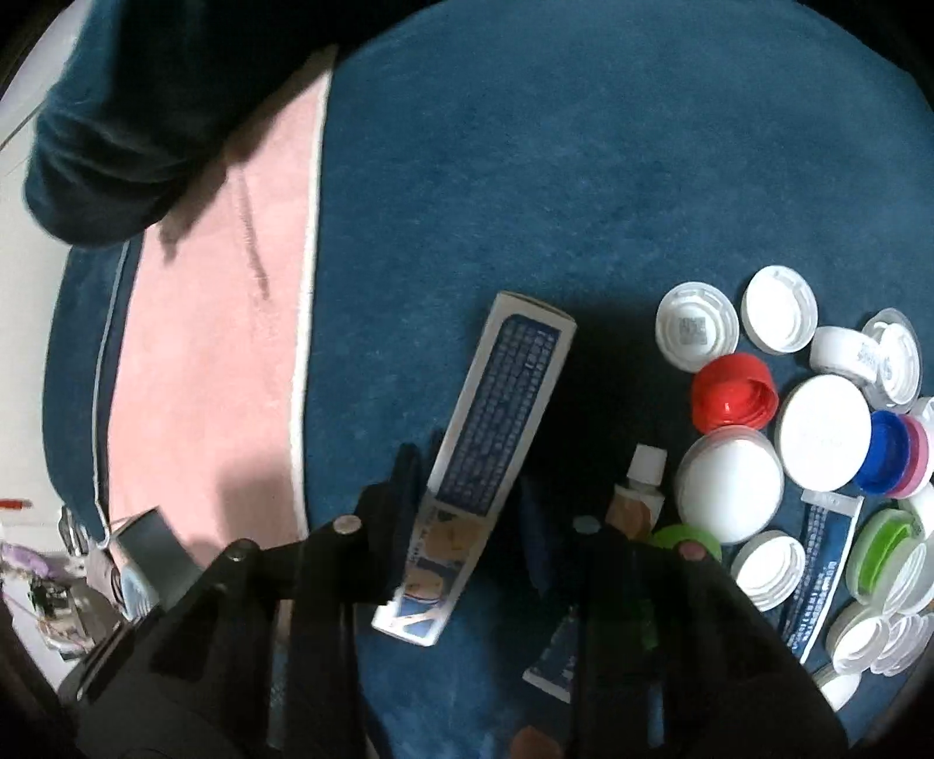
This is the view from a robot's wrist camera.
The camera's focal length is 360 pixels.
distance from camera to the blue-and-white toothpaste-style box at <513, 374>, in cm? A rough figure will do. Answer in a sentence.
Along the camera's viewing axis, the blue-and-white toothpaste-style box at <513, 374> is 11 centimetres out.

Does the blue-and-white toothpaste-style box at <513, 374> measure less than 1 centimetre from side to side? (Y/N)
N.

